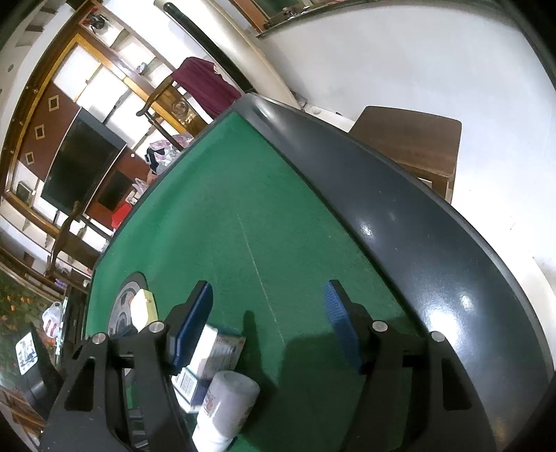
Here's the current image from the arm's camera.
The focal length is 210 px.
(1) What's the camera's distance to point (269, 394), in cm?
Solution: 13 cm
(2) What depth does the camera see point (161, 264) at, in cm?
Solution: 31 cm
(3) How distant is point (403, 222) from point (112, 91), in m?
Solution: 2.36 m
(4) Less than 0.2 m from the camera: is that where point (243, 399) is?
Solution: Yes
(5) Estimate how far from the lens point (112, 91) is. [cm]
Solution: 132 cm
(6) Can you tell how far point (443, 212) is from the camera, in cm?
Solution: 11 cm
